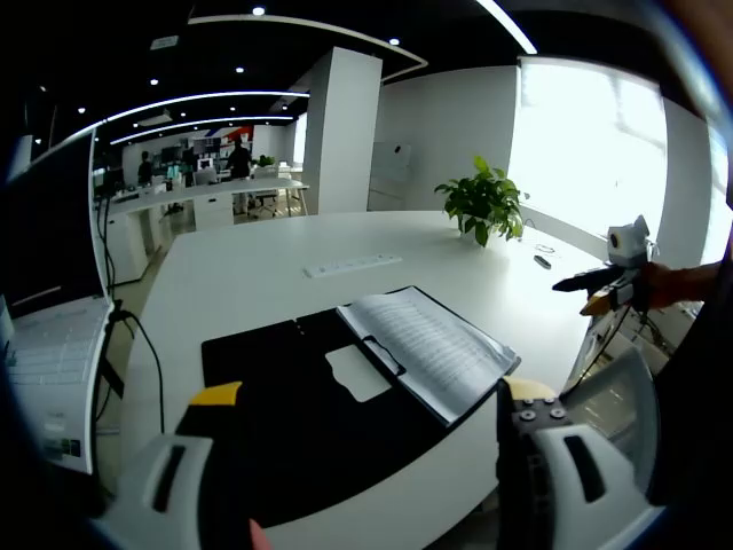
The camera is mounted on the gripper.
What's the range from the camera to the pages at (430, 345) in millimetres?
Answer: 386 mm.
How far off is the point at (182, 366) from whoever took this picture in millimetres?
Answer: 281 mm.
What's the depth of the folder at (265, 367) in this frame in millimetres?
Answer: 322 mm.
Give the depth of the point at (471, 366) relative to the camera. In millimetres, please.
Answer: 346 mm.
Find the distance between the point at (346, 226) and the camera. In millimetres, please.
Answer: 1018 mm.
